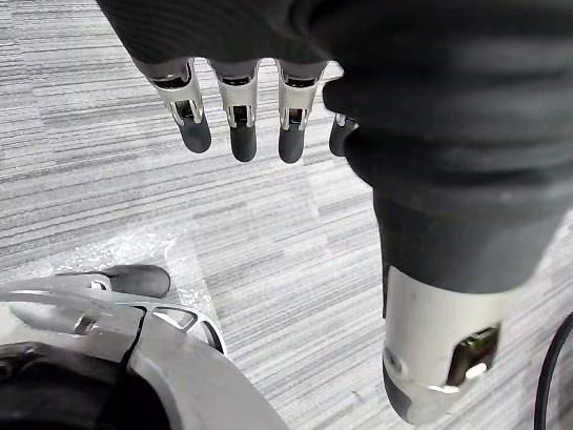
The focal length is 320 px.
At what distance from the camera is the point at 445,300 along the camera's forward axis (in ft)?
0.219

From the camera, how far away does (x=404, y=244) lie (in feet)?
0.218

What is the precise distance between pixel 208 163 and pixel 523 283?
1.778 ft

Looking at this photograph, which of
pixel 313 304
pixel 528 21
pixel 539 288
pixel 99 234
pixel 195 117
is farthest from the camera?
pixel 539 288

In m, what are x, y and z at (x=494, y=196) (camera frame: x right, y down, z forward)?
(0.034, -0.003, 0.053)

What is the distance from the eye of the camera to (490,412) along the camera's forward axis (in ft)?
2.624

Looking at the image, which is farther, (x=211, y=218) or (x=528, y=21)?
(x=211, y=218)

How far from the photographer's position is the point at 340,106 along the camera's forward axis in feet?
0.214

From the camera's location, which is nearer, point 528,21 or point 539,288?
point 528,21

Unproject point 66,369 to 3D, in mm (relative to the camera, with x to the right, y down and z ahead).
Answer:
(-80, 56, 111)

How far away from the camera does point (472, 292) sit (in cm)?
6.4

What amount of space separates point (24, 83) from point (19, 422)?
55.4 centimetres

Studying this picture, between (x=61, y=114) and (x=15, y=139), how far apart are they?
0.073m

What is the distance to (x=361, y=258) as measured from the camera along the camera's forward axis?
0.675m

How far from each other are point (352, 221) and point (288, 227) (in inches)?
5.87

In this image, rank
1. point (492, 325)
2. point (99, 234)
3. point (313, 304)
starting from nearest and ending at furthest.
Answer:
point (492, 325) → point (99, 234) → point (313, 304)

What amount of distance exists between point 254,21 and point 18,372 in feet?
0.441

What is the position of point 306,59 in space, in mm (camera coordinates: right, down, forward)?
(6, -47, 99)

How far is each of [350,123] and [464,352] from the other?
113mm

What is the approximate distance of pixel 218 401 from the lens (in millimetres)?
104

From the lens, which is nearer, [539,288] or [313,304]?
[313,304]

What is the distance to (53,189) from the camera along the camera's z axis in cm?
47.2

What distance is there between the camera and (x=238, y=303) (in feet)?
1.826
